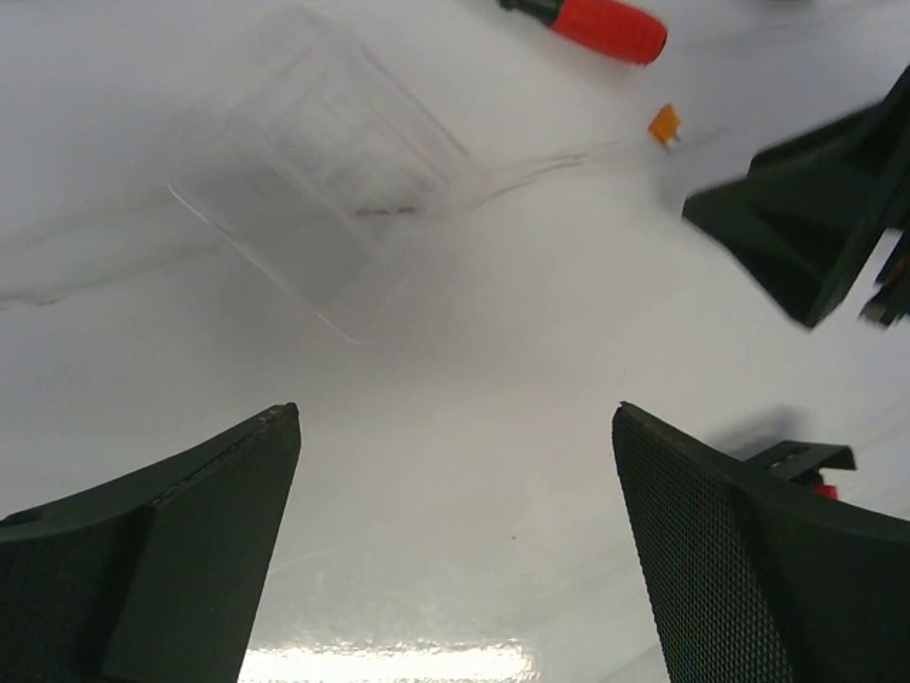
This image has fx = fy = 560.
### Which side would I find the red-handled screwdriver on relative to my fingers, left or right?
right

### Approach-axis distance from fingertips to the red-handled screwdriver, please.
19.1 centimetres

